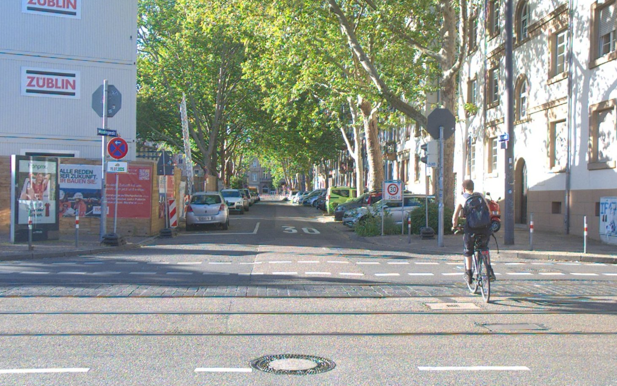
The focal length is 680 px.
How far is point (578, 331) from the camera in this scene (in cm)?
793

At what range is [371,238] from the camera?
74.3ft

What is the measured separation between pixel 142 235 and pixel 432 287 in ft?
48.0

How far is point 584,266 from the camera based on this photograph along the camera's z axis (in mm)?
15328

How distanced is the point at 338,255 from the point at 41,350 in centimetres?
1110

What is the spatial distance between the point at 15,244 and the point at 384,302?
42.4ft

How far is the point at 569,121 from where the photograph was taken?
77.5 ft

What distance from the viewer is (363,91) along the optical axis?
1388 inches

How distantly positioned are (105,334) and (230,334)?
136 cm

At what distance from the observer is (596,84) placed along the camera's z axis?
71.8 feet

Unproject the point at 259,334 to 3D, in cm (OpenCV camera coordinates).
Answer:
(-56, 151, 766)

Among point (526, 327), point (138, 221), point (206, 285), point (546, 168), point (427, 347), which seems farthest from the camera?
point (546, 168)

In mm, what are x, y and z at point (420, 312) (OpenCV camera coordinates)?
(1505, 1525, 9130)

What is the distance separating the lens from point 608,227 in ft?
66.1

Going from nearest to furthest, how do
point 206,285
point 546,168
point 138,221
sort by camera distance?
point 206,285, point 138,221, point 546,168

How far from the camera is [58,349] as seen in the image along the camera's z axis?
677 cm

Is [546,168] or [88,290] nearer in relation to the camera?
[88,290]

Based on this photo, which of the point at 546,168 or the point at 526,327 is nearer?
the point at 526,327

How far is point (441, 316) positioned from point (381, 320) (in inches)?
38.4

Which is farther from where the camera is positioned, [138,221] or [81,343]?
[138,221]

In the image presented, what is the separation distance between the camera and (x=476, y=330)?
792 centimetres

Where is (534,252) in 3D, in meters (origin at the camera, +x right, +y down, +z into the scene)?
(5.97, 1.50, 17.85)

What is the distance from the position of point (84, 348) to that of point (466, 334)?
162 inches
